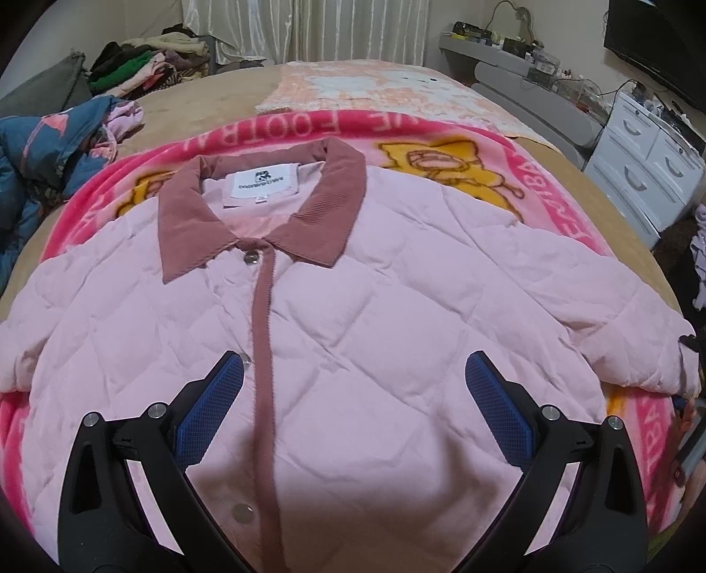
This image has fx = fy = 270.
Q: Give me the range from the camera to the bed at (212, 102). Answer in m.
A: about 0.632 m
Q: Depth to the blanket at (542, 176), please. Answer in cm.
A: about 36.5 cm
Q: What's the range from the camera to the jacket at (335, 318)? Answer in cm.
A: about 18.8 cm
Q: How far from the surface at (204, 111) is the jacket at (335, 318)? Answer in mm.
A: about 759 mm
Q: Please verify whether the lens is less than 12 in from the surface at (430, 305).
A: yes
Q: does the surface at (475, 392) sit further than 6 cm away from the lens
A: yes
